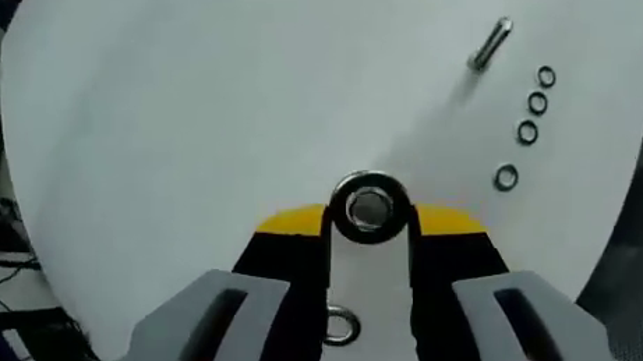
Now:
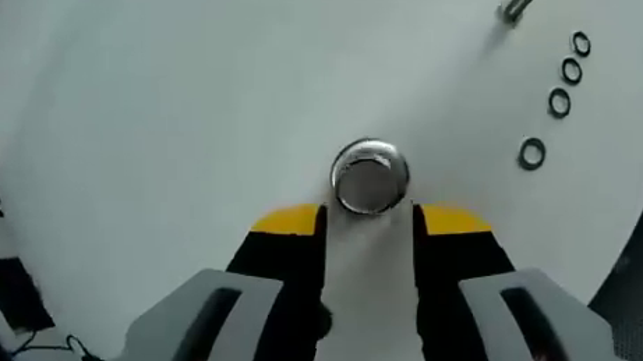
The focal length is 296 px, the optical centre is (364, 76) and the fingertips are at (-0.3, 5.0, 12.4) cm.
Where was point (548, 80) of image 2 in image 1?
[516, 113]
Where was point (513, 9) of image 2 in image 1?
[481, 58]
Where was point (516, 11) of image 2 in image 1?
[483, 60]
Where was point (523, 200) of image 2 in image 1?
[502, 214]
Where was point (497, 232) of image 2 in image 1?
[490, 233]
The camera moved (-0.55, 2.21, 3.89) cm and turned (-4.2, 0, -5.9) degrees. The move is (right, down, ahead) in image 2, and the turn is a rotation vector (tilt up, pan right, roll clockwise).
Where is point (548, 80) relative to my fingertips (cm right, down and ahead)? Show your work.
Same point in image 1: (516, 113)
Lens distortion: too large to triangulate
Estimated depth ≈ 15.7 cm
Right of the camera ≈ 11.3 cm
Down from the camera ≈ 0.2 cm
From the fingertips = (right, down, depth) - fingertips = (11.3, 0.2, 15.7) - (-0.3, 5.0, 12.4) = (11.6, -4.8, 3.3) cm
If I closed now, would that point be between the fingertips? no
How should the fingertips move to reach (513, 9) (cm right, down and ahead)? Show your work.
Same point in image 1: (481, 58)
Lens distortion: too large to triangulate
Estimated depth ≈ 15.8 cm
Right of the camera ≈ 8.9 cm
Down from the camera ≈ -4.0 cm
From the fingertips = (right, down, depth) - fingertips = (8.9, -4.0, 15.8) - (-0.3, 5.0, 12.4) = (9.2, -9.0, 3.4) cm
If I closed now, would that point be between the fingertips? no
